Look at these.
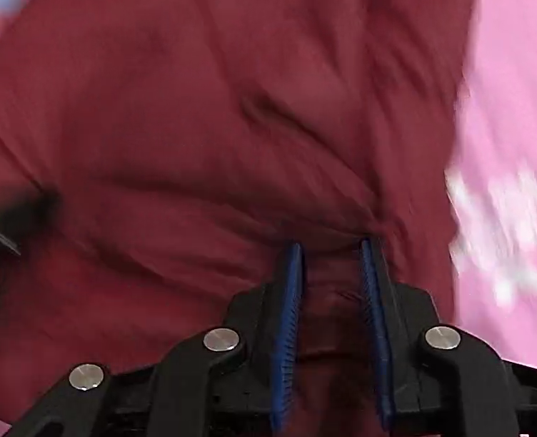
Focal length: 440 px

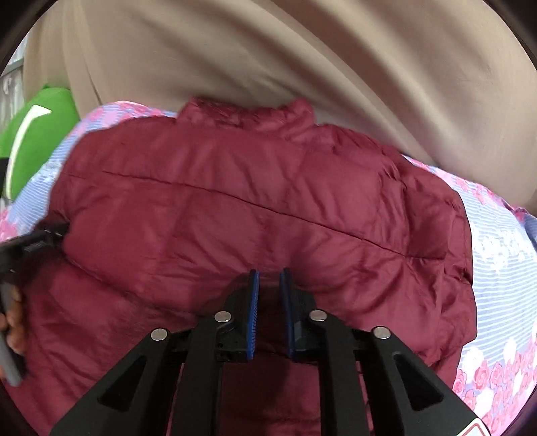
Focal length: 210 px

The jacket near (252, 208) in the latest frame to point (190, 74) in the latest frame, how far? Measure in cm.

28 centimeters

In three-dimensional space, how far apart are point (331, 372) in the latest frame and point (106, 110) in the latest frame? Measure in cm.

48 centimeters

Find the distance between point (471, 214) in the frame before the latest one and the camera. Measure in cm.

18 centimeters

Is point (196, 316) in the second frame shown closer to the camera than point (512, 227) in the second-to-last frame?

yes

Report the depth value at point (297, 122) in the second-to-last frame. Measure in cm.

16 centimeters

